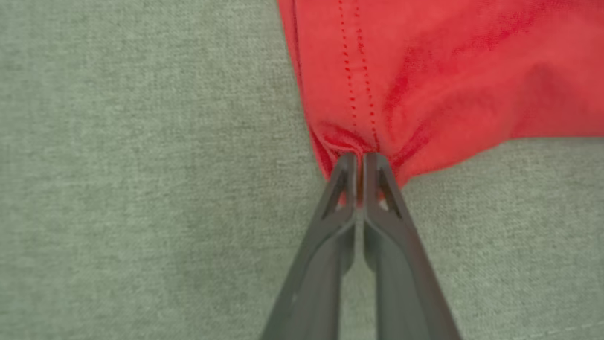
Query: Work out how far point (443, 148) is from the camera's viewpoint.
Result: 0.102 m.
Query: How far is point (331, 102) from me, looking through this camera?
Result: 0.106 m.
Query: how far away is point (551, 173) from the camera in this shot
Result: 0.107 m.
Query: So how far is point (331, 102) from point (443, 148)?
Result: 0.036 m.
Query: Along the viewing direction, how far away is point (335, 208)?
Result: 0.084 m.
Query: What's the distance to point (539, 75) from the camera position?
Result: 0.097 m.
